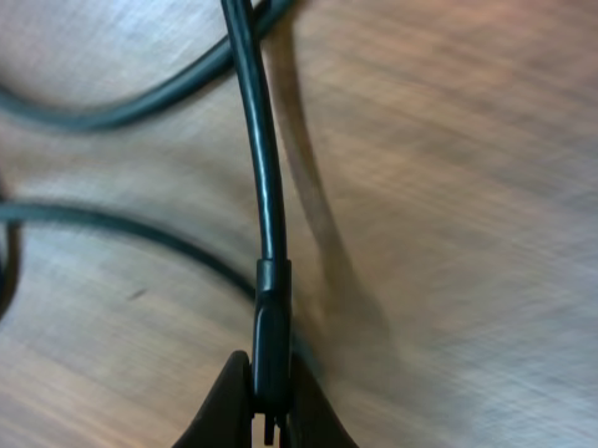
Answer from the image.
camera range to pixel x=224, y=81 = 9.1 centimeters
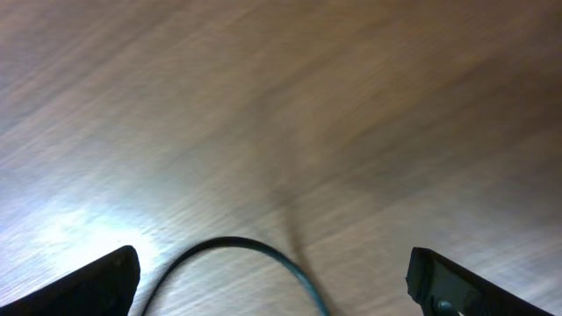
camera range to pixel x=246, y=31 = 17.6 centimeters
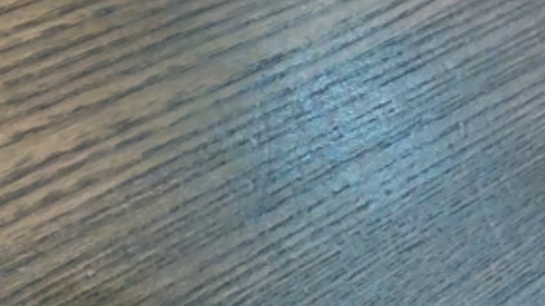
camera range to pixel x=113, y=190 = 10.0 centimeters
